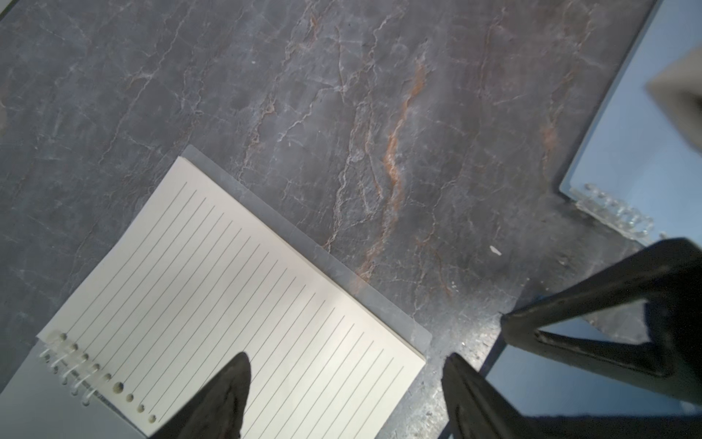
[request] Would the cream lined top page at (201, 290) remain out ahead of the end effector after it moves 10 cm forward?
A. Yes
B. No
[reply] B. No
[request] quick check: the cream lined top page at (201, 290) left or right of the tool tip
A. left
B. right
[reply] A. left
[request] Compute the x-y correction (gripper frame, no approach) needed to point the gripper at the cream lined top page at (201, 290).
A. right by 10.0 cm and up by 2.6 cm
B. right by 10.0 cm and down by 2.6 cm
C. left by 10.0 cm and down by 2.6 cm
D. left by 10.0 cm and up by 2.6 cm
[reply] C. left by 10.0 cm and down by 2.6 cm
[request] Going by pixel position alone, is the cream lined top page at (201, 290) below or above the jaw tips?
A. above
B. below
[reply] A. above
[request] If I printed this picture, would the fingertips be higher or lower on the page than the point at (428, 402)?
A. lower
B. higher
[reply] B. higher
